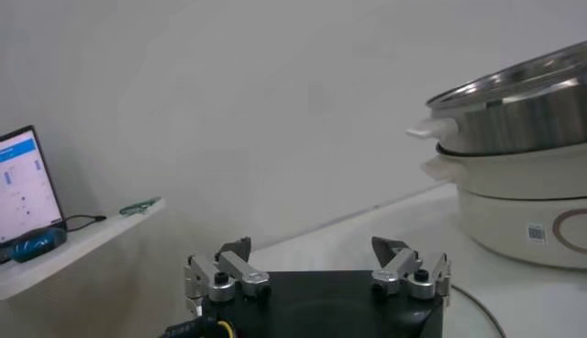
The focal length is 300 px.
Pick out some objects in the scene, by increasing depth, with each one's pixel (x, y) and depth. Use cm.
- stainless steel steamer pot: [540, 103]; 29.2 cm
- white electric cooker: [513, 140]; 32.0 cm
- blue computer mouse: [34, 243]; 45.5 cm

